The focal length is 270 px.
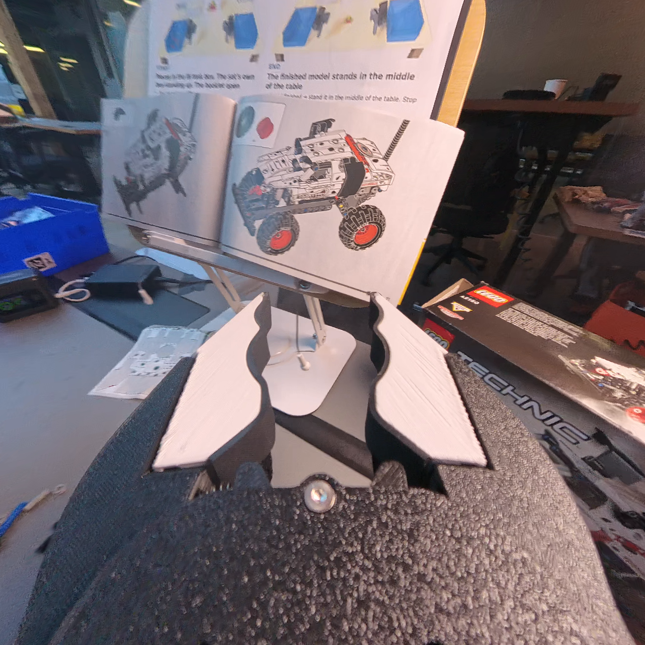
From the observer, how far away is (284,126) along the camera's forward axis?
211 millimetres

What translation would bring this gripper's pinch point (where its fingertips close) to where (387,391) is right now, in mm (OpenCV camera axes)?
(19, 35, -73)

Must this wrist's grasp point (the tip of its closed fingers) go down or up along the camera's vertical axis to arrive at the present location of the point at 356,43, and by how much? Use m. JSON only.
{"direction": "up", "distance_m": 0.185}

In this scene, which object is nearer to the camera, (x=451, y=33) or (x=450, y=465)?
(x=450, y=465)

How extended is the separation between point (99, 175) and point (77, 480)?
165.43 inches

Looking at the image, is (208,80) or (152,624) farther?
(208,80)

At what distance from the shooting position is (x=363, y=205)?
0.20 m

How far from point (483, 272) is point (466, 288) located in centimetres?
211.0

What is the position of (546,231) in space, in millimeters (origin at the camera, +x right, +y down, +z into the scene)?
(1423, -575, 1718)

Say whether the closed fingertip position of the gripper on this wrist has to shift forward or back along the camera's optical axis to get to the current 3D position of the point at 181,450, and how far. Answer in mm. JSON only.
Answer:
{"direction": "back", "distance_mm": 89}

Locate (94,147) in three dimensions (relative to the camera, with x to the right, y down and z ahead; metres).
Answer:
(-2.697, -2.073, 3.202)

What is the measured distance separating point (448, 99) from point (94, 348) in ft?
1.61

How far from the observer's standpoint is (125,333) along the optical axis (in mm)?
411

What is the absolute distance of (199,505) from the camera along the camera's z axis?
1.98 inches

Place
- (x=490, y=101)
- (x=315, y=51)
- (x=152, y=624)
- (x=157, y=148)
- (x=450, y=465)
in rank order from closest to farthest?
(x=152, y=624) < (x=450, y=465) < (x=315, y=51) < (x=157, y=148) < (x=490, y=101)

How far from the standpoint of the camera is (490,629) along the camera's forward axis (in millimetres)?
38

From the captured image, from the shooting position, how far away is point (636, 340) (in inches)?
48.83

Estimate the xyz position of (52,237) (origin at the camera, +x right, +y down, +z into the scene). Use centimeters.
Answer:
(-51.5, -16.2, 51.6)

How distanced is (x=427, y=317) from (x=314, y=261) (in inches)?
4.43

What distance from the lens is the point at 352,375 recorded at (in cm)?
36.1

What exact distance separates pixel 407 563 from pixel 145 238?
342mm

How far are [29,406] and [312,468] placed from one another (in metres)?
0.33

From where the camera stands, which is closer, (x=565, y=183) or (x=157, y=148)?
(x=157, y=148)

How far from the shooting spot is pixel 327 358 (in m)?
0.38

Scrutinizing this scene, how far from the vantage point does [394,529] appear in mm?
47

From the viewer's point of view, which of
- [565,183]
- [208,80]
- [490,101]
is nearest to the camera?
[208,80]

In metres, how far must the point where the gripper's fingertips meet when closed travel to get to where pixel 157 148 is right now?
0.26
